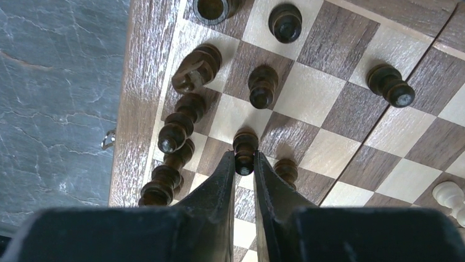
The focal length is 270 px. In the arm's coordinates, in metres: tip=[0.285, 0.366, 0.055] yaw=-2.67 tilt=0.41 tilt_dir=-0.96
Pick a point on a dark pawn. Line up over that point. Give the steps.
Dark pawn: pixel (386, 85)
Going straight down, the gripper lands at: (246, 147)
Gap right in the picture ≈ 0.066 m
Gap up in the picture ≈ 0.045 m
Picture right, in the arm's axes = (cos(yaw), sin(yaw)) = (cos(-2.67), sin(-2.67)) = (-0.891, -0.454)
Picture up, in the arm's axes = (-sin(yaw), cos(yaw)) = (0.454, -0.891)
Move = gap right × picture right + gap up × picture up = 0.066 × (-0.891, -0.454) + 0.045 × (0.454, -0.891) = (-0.038, -0.070) m
Goal = tip + move = (0.285, 0.366) + (-0.038, -0.070) = (0.247, 0.296) m
Length of the move = √((-0.038)² + (-0.070)²) = 0.080 m
Lined up already (within 0.02 m)? 0.080 ≥ 0.02, so no
